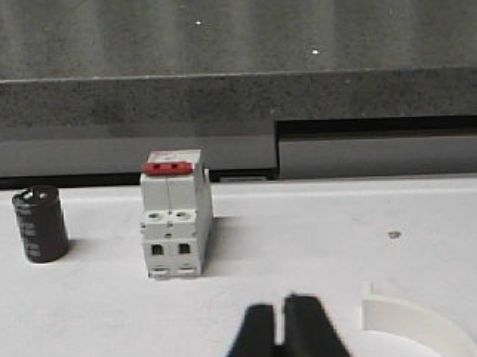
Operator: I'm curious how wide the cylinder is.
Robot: 2.8cm
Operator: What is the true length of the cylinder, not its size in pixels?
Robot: 5.1cm
